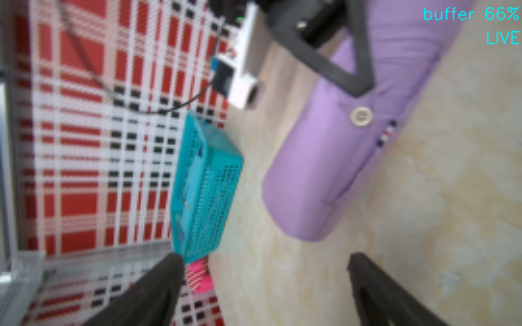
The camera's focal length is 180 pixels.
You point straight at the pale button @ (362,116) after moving 7.6 cm to the right and 5.3 cm up.
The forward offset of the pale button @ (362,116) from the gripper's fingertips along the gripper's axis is 7.7 cm.
